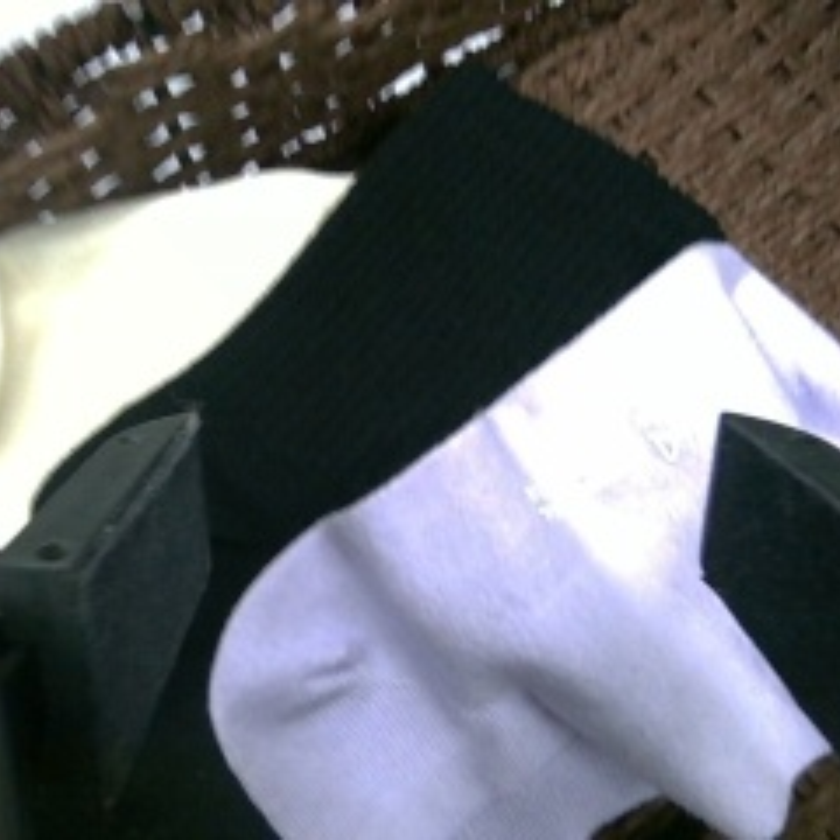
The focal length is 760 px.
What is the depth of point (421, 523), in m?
0.128
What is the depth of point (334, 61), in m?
0.169
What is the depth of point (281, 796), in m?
0.121
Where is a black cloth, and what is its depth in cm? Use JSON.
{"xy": [474, 295], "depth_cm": 14.8}
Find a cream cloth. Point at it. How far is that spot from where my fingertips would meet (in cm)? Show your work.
Where the fingertips would meet: pixel (440, 470), depth: about 11.4 cm
Cream cloth: pixel (89, 334), depth: about 15.5 cm
Ahead = object depth - fingertip depth = 15.5 - 11.4 = 4.1 cm
Right of the fingertips: about -6.8 cm
Down from the fingertips: about -2.5 cm
Total distance = sqrt(ahead^2 + right^2 + down^2) = sqrt(4.1^2 + (-6.8)^2 + (-2.5)^2) = 8.3 cm
